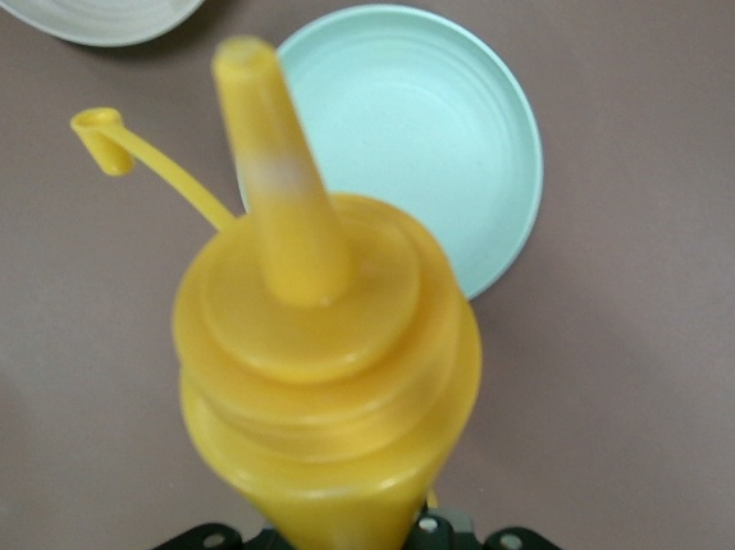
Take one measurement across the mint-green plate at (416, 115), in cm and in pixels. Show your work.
Physical size: about 18.2 cm
Edge pixels: (297, 31), (535, 215)
Size in the image = sqrt((535 - 297)^2 + (215 - 31)^2) = 301 px
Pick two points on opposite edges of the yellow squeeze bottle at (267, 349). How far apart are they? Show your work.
Physical size: about 4.3 cm
Edge pixels: (186, 419), (418, 223)
Size in the image = sqrt((418 - 186)^2 + (419 - 223)^2) = 304 px
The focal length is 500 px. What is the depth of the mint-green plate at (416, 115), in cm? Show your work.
Distance = focal length * physical size / size in the image = 500 * 18.2 / 301 = 30.2 cm
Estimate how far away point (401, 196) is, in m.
0.35
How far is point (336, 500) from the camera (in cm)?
6.8
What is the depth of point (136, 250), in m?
0.39
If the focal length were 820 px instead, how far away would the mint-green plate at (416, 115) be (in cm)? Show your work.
Distance = focal length * physical size / size in the image = 820 * 18.2 / 301 = 49.6 cm
